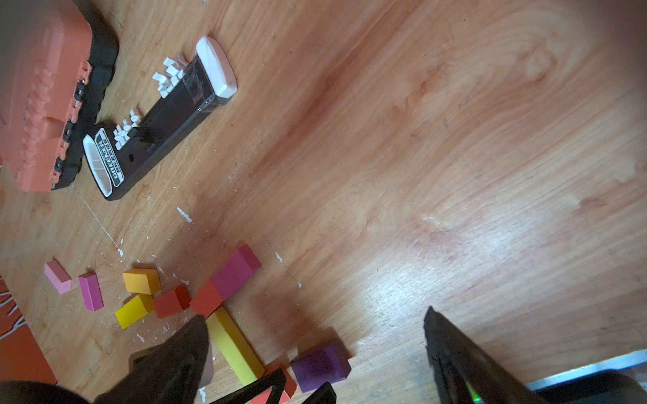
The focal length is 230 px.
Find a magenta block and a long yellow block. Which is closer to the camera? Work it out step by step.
Magenta block: at (88, 282), depth ≈ 39.5 cm
Long yellow block: at (227, 338), depth ≈ 26.9 cm
Comparison: 26.9 < 39.5
Closer: long yellow block
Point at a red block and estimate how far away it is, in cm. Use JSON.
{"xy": [172, 302], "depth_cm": 30.2}
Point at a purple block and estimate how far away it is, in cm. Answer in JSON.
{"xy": [324, 365], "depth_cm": 21.8}
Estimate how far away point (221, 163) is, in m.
0.249
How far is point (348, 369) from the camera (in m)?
0.216
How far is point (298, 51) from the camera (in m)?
0.192
